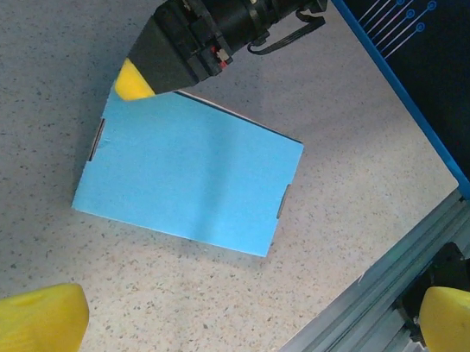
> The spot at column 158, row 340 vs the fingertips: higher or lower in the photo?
In the photo, the spot at column 158, row 340 appears lower than the fingertips.
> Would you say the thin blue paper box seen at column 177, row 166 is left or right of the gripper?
To center on the thin blue paper box seen at column 177, row 166, the arm must translate left.
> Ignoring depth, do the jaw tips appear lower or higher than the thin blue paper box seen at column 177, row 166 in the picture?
In the picture, the jaw tips appear lower than the thin blue paper box seen at column 177, row 166.
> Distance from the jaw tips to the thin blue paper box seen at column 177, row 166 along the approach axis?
The axial distance from the jaws to the thin blue paper box seen at column 177, row 166 is 0.223m.
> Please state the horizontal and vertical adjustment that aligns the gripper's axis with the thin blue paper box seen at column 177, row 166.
The sideways and vertical offset from the gripper's axis to the thin blue paper box seen at column 177, row 166 is 0.072m left and 0.060m down.
